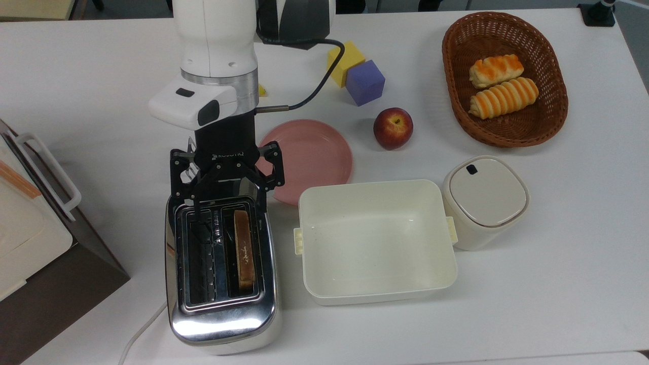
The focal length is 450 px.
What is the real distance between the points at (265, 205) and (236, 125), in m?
0.146
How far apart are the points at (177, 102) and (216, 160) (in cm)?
11.8
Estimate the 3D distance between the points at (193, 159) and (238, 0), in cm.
21.2
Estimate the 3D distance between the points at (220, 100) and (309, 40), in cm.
14.3
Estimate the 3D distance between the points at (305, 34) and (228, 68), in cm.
11.2
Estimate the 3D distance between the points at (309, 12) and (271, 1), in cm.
4.6
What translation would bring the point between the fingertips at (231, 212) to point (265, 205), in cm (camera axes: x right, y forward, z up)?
4.9, -0.5, 1.0
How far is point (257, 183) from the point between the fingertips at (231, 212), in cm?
6.9
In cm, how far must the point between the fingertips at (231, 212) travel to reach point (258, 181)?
7.2
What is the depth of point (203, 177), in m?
0.583
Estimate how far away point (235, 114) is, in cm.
53.7
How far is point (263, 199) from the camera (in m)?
0.635
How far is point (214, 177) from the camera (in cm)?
58.7
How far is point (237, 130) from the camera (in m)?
0.539
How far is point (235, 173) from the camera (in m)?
0.598
